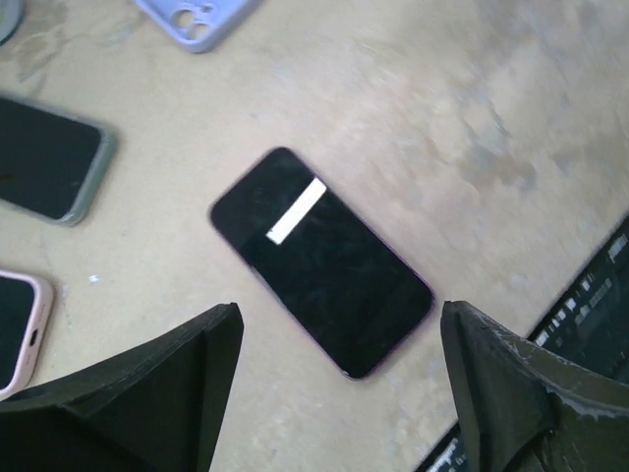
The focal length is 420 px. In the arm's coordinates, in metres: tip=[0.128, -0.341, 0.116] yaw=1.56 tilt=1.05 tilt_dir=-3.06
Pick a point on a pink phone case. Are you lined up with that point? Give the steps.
Pink phone case: at (27, 356)
Going straight down, the gripper lands at: (376, 320)
Gap right in the image: about -0.221 m
Gap up in the image: about -0.023 m
Image right, in the arm's axes = (cos(yaw), sin(yaw)) = (cos(1.56), sin(1.56)) = (0.011, 1.000)
Image up, in the arm's axes = (-sin(yaw), cos(yaw)) = (-1.000, 0.011)
Move = gap right * image right + gap up * image up = -0.221 * (0.011, 1.000) + (-0.023) * (-1.000, 0.011) = (0.021, -0.221) m
Goal = tip + move = (0.128, -0.341) + (0.021, -0.221) = (0.149, -0.562) m
Distance to move = sqrt(0.021^2 + (-0.221)^2) = 0.222 m
Lined up (within 0.02 m)? 0.222 >= 0.02, so no
